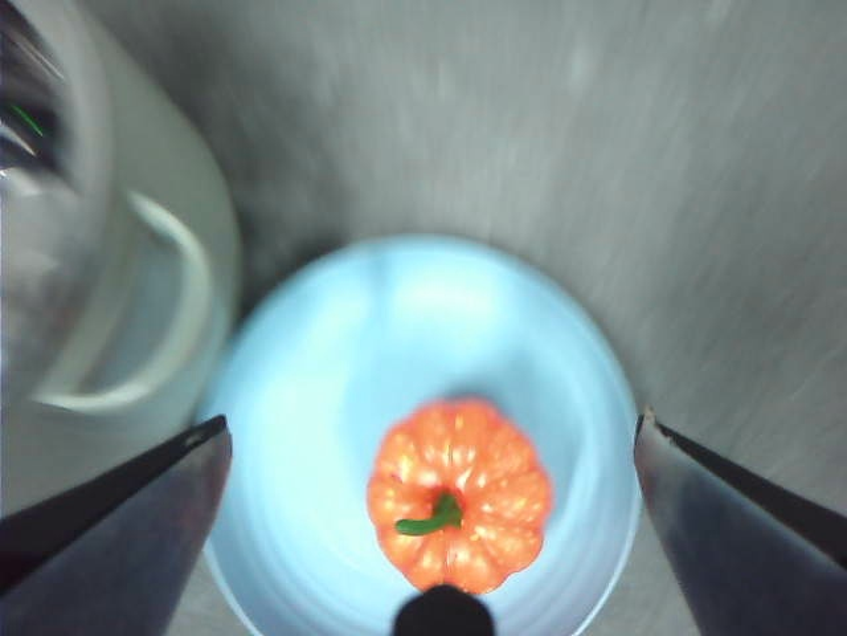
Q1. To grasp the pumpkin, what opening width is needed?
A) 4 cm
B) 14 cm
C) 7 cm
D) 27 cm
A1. C)

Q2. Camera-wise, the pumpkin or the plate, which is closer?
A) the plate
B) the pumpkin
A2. B)

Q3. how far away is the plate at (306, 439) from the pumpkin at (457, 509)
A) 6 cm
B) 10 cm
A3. B)

